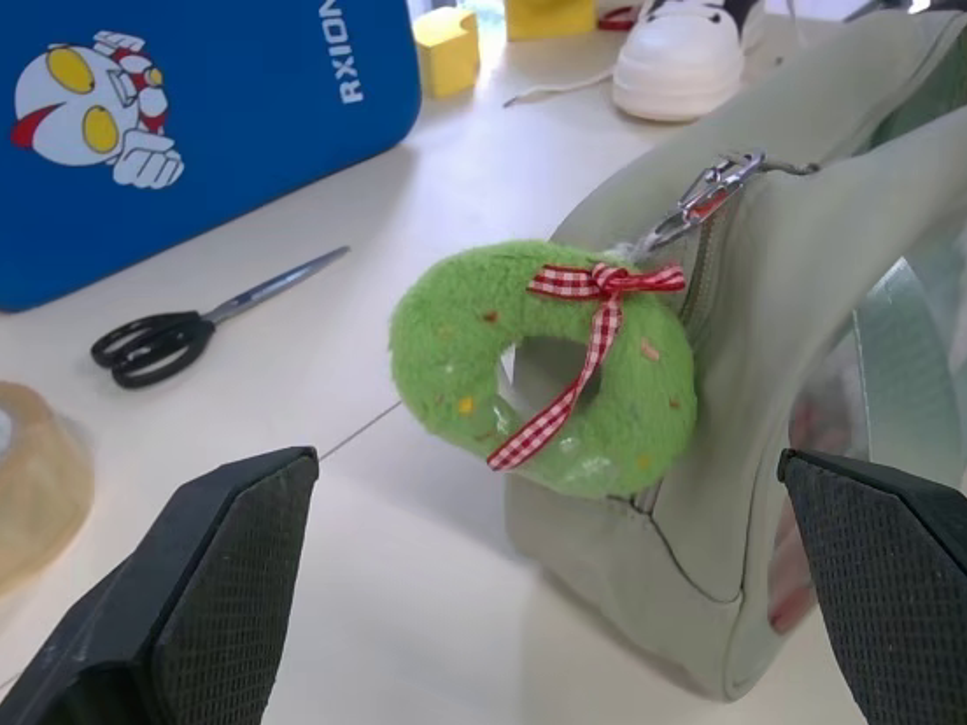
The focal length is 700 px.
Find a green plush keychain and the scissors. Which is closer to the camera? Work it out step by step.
Green plush keychain: at (496, 296), depth: about 15.7 cm
Scissors: at (146, 351), depth: about 38.5 cm
Compare the depths: 15.7 < 38.5
Answer: green plush keychain
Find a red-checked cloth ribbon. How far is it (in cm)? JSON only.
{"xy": [605, 281], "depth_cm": 14.9}
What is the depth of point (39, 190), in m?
0.412
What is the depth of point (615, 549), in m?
0.203
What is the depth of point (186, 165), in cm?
46.1
